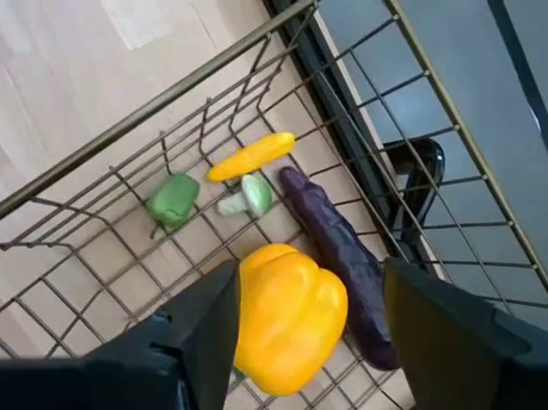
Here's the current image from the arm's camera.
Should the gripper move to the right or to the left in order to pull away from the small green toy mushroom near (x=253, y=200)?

Right.

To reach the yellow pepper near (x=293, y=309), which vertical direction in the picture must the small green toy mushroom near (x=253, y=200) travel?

Down.

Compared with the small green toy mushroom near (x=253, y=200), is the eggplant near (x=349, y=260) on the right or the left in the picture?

Right.

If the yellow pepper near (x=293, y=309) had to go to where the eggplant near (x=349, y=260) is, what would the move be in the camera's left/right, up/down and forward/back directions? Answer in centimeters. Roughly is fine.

4cm to the right, then 2cm up, then 4cm forward.

